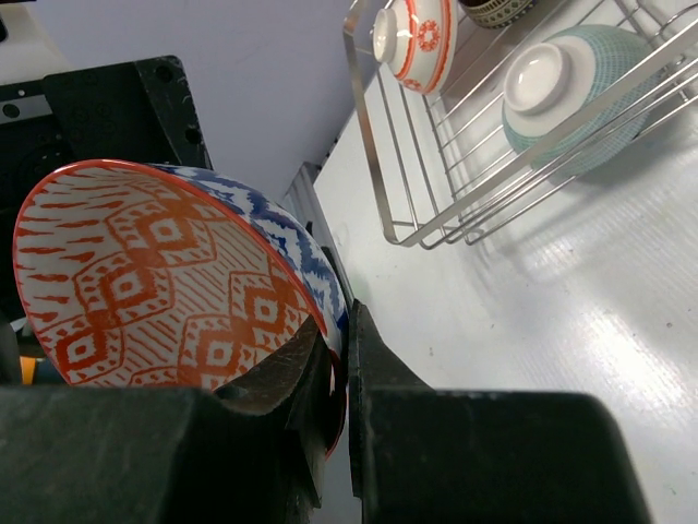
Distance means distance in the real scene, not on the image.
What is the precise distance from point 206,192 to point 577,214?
0.322 metres

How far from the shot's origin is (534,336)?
0.363 meters

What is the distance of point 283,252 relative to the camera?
0.112 metres

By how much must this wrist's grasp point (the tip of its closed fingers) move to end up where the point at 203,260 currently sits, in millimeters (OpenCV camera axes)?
(-53, -18, 14)

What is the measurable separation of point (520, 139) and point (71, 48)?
564mm

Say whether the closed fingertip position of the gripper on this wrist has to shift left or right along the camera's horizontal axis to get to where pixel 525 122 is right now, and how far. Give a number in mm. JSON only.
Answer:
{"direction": "right", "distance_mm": 128}

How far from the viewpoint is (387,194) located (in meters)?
0.565

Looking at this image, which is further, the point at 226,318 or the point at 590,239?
the point at 590,239

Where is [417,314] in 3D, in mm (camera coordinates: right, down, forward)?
(67, 62, 487)

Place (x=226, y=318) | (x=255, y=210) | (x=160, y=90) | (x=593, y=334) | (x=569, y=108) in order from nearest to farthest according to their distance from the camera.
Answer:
(x=255, y=210), (x=226, y=318), (x=160, y=90), (x=569, y=108), (x=593, y=334)

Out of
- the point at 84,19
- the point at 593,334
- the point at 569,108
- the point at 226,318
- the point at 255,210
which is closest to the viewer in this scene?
the point at 255,210

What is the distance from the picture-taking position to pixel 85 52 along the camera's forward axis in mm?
552

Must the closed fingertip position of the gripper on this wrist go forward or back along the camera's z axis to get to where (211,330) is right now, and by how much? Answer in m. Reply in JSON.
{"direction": "forward", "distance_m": 0.025}

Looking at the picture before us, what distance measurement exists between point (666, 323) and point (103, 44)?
0.678 meters

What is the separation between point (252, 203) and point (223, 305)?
6.8 centimetres

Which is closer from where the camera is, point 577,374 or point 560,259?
point 577,374

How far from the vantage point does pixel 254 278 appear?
0.163 meters

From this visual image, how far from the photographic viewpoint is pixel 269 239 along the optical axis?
0.111 meters

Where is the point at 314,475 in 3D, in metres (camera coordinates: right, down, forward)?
(-0.008, 0.038, 0.075)

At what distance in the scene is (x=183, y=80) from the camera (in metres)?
0.209

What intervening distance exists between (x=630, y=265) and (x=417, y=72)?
0.266 metres

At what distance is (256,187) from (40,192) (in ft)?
2.211

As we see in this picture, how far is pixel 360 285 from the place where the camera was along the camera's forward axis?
1.918ft

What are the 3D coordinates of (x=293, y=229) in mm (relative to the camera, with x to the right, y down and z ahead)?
(-18, -9, 122)

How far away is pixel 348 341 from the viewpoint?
4.56 inches

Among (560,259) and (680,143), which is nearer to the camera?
(680,143)

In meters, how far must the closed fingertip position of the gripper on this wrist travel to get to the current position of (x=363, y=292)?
0.429
